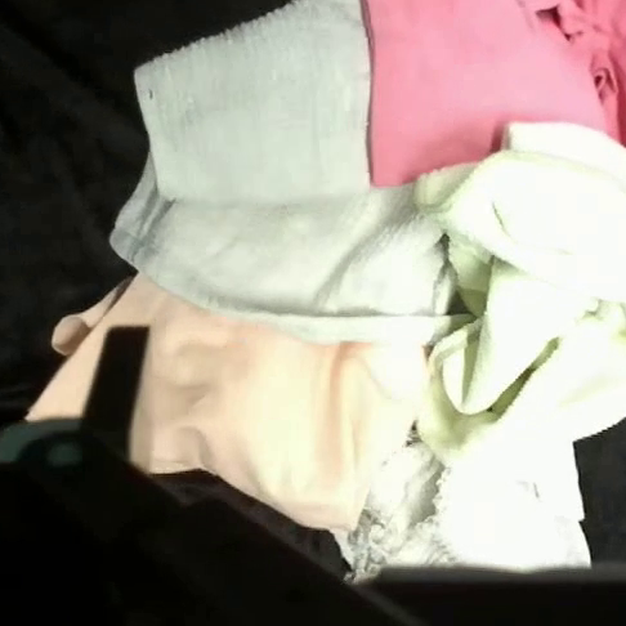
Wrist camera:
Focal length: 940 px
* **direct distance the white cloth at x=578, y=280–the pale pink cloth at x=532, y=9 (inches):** 6.1
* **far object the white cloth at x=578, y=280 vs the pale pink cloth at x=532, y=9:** pale pink cloth
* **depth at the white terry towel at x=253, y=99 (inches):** 17.9
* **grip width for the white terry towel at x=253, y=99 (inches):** 4.3
